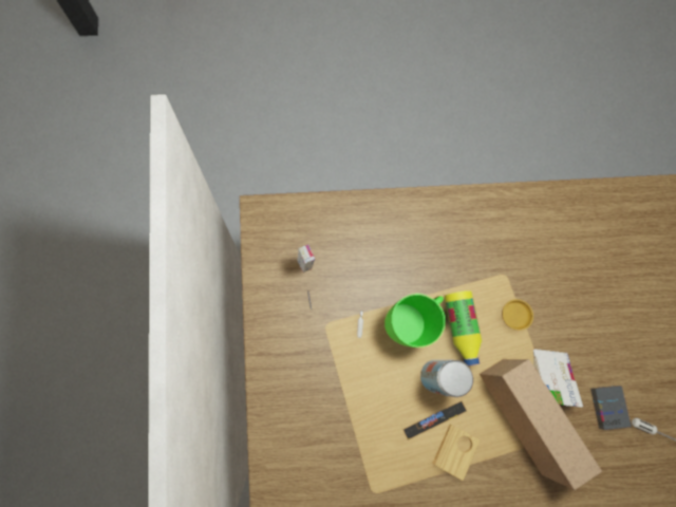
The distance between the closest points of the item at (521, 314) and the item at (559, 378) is 4.7 cm.
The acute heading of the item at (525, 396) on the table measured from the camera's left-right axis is 59°.
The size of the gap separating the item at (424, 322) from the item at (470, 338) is 2.5 cm.
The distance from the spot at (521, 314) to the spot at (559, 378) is 14.3 cm.
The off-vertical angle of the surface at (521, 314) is 89°.
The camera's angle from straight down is 13°.
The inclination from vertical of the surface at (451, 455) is 90°.
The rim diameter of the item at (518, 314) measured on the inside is 5.9 cm.
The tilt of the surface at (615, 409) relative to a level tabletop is 0°.
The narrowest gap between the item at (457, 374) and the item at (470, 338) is 2.3 cm.
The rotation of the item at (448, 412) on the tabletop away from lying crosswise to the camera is 25°.
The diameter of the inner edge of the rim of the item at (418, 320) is 9.6 cm.
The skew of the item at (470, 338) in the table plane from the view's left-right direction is 81°.
